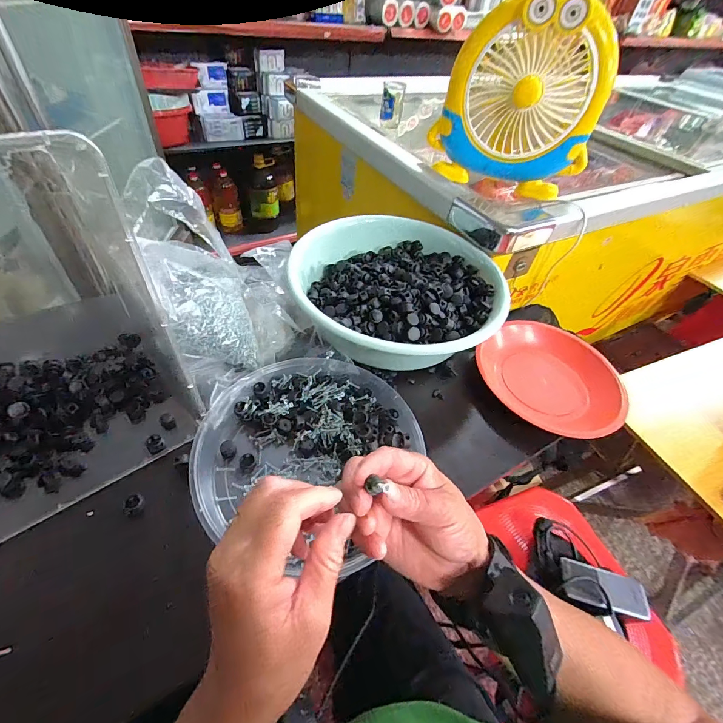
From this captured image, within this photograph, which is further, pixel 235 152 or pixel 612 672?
pixel 235 152

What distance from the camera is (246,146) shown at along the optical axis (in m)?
1.615

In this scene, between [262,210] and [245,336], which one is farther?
[262,210]

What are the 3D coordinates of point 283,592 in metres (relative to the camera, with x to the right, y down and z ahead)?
(-0.041, 0.118, 0.187)

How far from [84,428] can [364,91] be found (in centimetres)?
116.4

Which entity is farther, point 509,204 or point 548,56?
point 509,204

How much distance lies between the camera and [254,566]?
0.587 ft

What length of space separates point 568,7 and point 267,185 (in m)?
1.554

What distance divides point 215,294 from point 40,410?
0.217 meters

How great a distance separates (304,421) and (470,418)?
213mm

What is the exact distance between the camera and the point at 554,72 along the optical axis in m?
0.524

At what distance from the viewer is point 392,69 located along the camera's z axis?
1.731 meters

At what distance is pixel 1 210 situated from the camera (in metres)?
0.773

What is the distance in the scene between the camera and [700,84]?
173.6 cm

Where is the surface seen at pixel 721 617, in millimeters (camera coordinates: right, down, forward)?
(1047, 741, 1124)

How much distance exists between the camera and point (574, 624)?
282 mm

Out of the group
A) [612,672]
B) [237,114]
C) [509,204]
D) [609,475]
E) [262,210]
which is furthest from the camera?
[262,210]

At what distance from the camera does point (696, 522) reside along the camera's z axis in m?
0.878

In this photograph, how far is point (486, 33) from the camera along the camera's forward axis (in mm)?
527

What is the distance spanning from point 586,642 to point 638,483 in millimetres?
1295

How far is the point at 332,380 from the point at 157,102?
5.196 ft

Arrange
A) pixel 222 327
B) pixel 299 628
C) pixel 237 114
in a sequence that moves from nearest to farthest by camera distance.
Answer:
pixel 299 628
pixel 222 327
pixel 237 114

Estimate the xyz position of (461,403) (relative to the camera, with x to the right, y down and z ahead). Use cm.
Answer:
(13.1, 5.4, 48.2)
